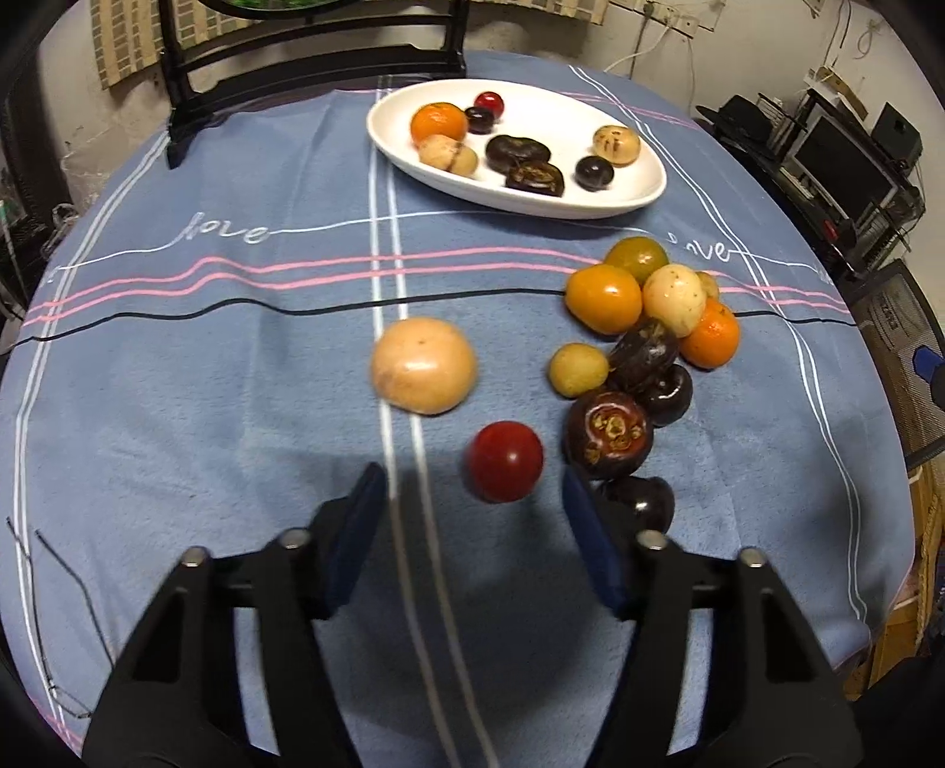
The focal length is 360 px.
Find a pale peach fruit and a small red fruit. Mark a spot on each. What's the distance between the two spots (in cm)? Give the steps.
Pale peach fruit: pixel (424, 365), depth ≈ 14.4 cm
Small red fruit: pixel (505, 461), depth ≈ 13.1 cm
Difference across the image ≈ 4.8 cm
Depth difference = 14.4 - 13.1 = 1.3 cm
Total distance = sqrt(difference across the image^2 + depth difference^2) = sqrt(4.8^2 + 1.3^2) = 5.0 cm
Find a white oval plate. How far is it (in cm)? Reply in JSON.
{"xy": [561, 107], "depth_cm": 30.6}
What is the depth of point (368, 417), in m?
0.157
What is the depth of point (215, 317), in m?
0.162
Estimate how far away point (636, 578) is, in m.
0.065
